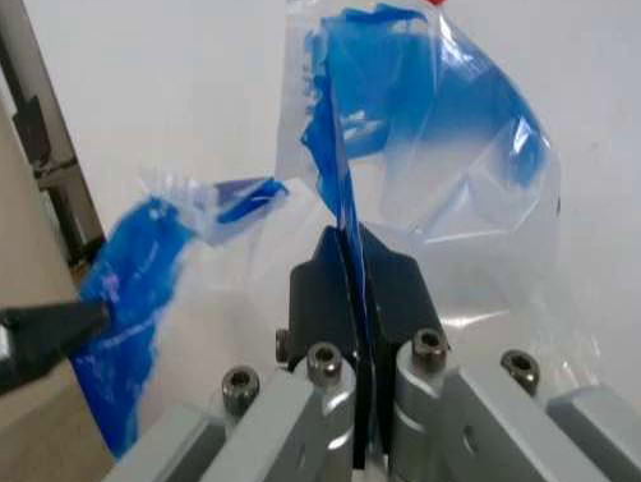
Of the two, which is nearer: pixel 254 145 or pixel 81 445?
pixel 254 145

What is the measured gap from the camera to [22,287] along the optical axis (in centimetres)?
184.8

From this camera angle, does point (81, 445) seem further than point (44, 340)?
Yes

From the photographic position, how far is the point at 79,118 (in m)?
0.825

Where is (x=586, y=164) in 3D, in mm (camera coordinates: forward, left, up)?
(378, -237, 51)

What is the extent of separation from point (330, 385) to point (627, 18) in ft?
1.238

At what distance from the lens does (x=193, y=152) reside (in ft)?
2.176

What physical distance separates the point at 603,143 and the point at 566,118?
0.033 m

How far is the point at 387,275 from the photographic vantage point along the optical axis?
0.113 metres

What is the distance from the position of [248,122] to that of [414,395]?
0.531 metres

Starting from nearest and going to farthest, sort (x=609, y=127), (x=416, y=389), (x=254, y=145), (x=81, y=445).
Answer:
(x=416, y=389)
(x=609, y=127)
(x=254, y=145)
(x=81, y=445)

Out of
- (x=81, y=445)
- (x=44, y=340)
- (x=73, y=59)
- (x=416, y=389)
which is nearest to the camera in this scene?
(x=416, y=389)

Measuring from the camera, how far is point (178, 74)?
24.75 inches

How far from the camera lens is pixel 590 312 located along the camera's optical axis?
412mm

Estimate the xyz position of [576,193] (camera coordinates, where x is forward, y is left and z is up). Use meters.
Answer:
(0.389, -0.235, 0.033)

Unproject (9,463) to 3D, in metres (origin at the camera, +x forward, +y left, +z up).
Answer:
(1.488, 1.173, -0.628)

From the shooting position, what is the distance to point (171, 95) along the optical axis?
25.58 inches

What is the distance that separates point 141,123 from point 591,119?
0.657m

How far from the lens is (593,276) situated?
1.318 ft

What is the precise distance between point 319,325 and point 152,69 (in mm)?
659

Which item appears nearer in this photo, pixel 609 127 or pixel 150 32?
pixel 609 127

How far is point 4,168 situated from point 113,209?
129.4 cm

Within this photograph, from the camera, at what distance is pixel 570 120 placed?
37.5cm
